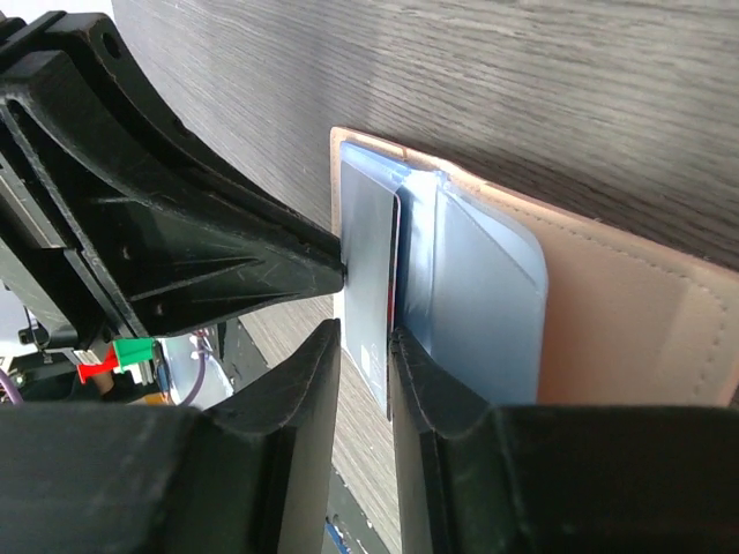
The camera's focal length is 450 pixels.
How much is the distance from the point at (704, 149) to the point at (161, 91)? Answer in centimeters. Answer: 44.8
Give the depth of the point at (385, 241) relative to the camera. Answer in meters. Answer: 0.152
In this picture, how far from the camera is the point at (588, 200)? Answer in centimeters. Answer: 10.4
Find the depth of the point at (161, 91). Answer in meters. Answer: 0.418
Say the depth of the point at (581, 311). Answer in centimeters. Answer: 10.6
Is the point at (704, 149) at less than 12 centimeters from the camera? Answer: Yes
